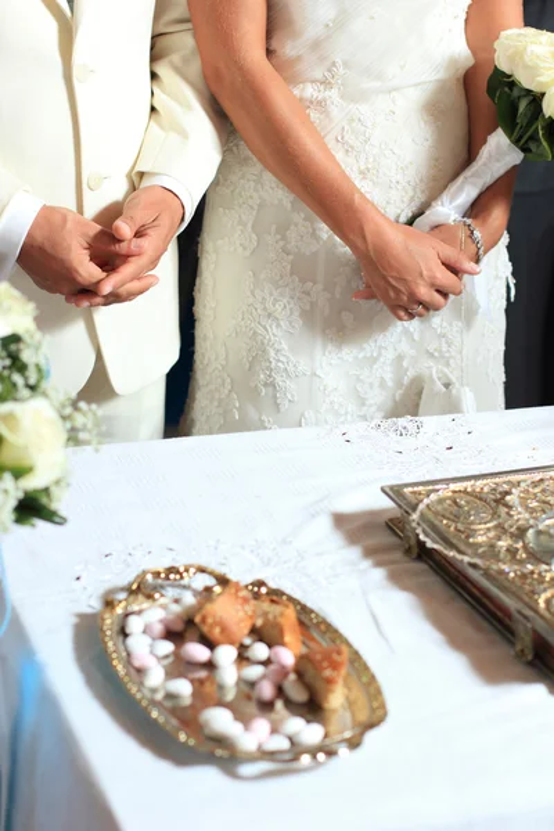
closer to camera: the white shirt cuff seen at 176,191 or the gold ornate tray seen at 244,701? gold ornate tray
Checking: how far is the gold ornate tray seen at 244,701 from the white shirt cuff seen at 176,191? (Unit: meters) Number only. 0.883
